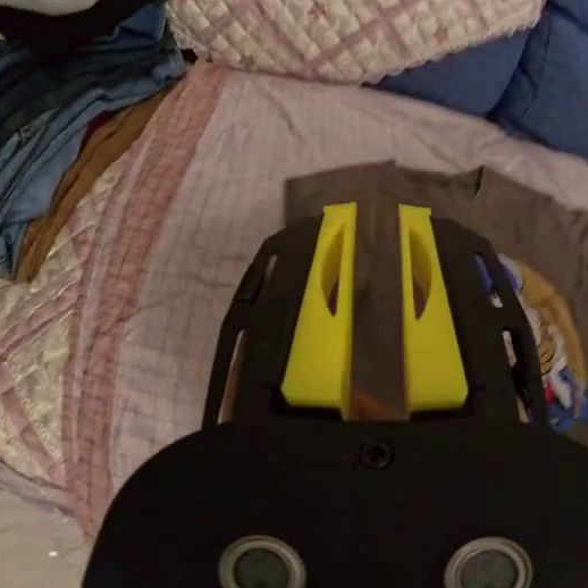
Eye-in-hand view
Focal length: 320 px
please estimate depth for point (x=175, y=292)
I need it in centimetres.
Looks like 56.0 centimetres.
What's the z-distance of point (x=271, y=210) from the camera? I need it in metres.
Around 0.665 metres.
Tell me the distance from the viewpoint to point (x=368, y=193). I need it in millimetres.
Roughly 706 millimetres from the viewpoint.
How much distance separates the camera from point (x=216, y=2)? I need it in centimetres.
Estimated at 66.5 centimetres.
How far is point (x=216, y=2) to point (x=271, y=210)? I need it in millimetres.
Estimated: 659 millimetres.
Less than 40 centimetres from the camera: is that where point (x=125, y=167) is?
No
